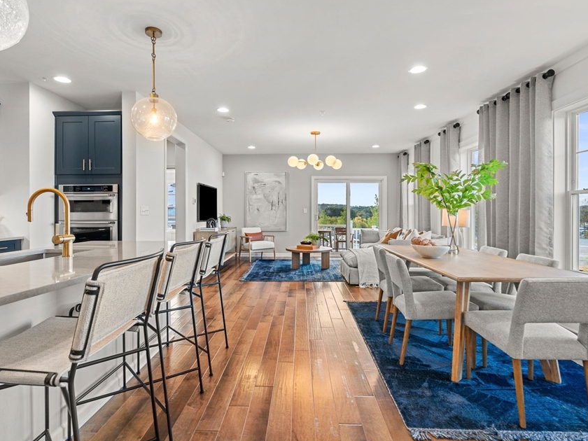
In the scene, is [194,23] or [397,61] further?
[397,61]

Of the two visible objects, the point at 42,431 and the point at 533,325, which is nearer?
the point at 42,431

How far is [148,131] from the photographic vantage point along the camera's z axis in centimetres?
260

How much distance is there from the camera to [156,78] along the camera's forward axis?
11.7 feet

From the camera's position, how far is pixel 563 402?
1943mm

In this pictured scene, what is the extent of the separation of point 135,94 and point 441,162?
5068 mm

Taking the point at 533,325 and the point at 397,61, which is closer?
the point at 533,325

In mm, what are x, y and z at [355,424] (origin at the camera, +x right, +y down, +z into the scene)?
(334, 1101, 1760)

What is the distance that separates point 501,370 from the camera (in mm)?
2324

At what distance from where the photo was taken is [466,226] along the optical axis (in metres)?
3.55

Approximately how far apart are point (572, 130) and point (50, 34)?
499 centimetres

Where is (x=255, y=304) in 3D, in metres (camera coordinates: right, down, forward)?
(-0.48, 1.05, 4.06)

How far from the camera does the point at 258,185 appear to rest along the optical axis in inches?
336

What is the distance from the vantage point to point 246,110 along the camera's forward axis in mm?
4816

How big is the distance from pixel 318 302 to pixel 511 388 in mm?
2315

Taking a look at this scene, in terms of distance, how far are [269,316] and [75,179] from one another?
3.06m

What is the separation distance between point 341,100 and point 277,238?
192 inches

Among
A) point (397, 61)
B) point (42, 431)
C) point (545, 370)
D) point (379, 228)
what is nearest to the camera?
point (42, 431)

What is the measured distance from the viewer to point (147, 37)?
2.71m

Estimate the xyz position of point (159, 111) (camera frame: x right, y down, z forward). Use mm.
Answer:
(-1068, -867, 2554)

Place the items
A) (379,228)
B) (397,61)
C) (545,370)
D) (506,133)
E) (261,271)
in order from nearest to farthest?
1. (545,370)
2. (397,61)
3. (506,133)
4. (261,271)
5. (379,228)

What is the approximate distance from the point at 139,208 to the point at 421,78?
12.3ft

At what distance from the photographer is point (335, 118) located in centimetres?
524
